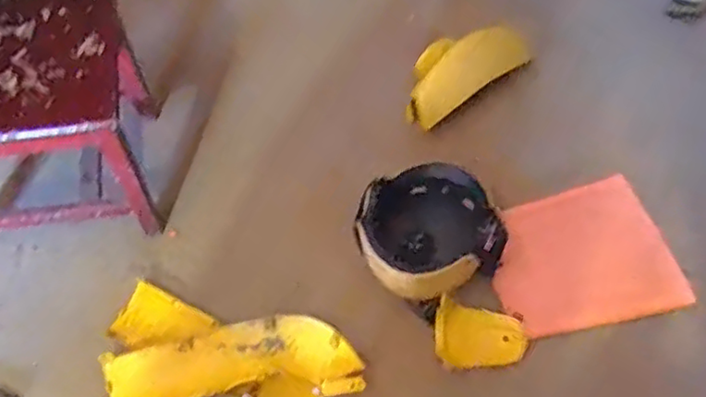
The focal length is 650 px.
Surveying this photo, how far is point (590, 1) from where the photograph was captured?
1506 millimetres

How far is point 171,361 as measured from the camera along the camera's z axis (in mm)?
1006

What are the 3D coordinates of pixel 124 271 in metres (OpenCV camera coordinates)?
(-0.379, 0.122, 1.070)

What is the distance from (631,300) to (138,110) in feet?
3.132

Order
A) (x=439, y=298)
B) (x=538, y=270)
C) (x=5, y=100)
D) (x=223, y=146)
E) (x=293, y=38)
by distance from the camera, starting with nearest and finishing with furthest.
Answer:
1. (x=5, y=100)
2. (x=439, y=298)
3. (x=538, y=270)
4. (x=223, y=146)
5. (x=293, y=38)

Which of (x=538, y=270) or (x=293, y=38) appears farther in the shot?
(x=293, y=38)

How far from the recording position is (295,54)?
4.722 feet

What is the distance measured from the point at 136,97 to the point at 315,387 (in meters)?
0.648

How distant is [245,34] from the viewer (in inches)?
57.55

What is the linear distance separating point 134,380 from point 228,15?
0.855m

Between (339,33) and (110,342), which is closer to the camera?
(110,342)

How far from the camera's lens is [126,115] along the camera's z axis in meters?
1.218

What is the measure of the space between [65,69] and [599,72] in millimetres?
1176

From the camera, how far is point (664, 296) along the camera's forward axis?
1.075 metres

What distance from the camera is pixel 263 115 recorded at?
1.341m

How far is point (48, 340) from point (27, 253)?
147 mm

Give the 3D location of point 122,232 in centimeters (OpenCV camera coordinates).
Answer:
(-38.1, 5.6, 106.8)

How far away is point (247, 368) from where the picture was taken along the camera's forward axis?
100.1 cm

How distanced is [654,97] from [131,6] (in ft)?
3.967

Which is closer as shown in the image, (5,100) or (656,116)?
(5,100)

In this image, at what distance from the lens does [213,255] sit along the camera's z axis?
109.3 centimetres

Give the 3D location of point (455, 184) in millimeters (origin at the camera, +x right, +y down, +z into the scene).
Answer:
(177, -25, 1120)

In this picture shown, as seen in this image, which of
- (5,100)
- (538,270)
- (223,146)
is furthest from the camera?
(223,146)
